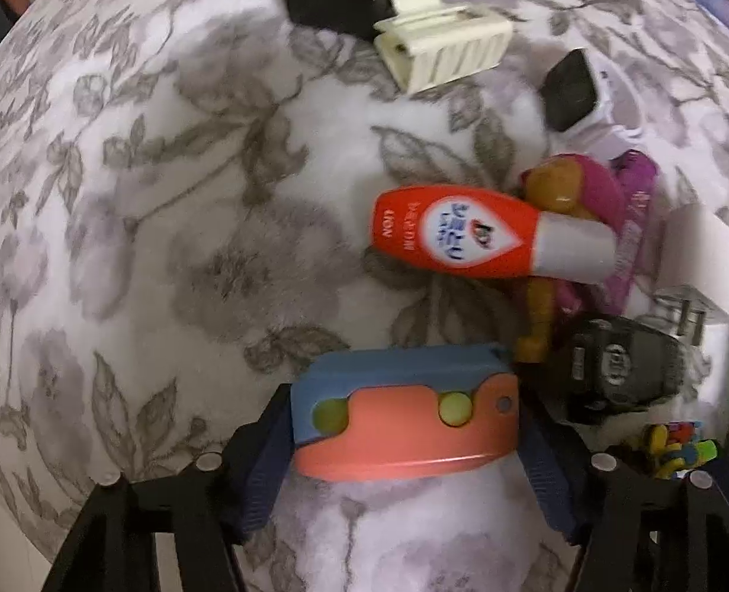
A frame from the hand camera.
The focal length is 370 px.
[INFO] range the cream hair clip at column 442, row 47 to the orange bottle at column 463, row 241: 80 millimeters.
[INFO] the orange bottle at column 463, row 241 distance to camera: 101 millimeters.
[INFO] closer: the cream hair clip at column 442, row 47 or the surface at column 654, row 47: The cream hair clip at column 442, row 47.
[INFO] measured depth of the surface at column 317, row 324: 127 millimeters.
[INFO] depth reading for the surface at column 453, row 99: 138 millimeters.
